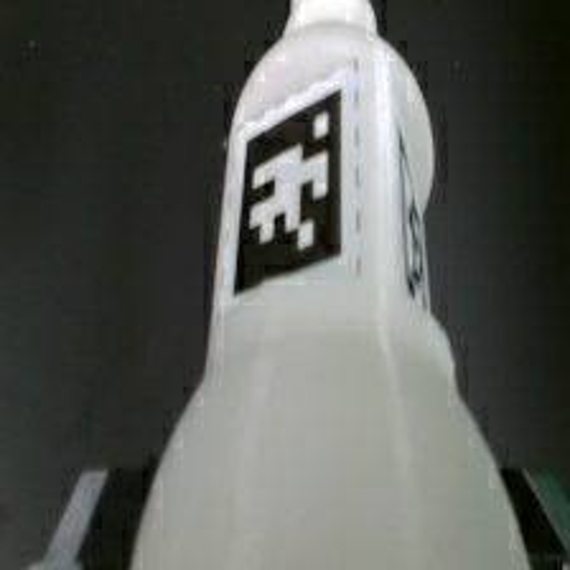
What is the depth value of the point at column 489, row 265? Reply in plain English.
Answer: The distance from the camera to the point at column 489, row 265 is 0.244 m.
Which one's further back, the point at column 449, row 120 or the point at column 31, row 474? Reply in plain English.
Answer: Comparing the point at column 449, row 120 with the point at column 31, row 474, the object at greater depth is the point at column 449, row 120.
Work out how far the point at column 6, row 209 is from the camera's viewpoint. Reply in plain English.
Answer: In this image, the depth of the point at column 6, row 209 is roughly 0.210 m.
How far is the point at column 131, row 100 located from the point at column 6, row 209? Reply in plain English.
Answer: The distance of the point at column 131, row 100 from the point at column 6, row 209 is about 0.071 m.
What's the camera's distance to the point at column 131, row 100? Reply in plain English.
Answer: The depth of the point at column 131, row 100 is 0.226 m.
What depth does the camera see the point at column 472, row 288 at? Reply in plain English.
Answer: From the viewpoint of this photo, the point at column 472, row 288 is 0.241 m away.
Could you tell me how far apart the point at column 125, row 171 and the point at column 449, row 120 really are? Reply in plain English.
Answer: distance from the point at column 125, row 171 to the point at column 449, row 120 is roughly 0.193 m
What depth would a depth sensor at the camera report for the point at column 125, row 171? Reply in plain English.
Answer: The distance from the camera to the point at column 125, row 171 comes out to 0.221 m.
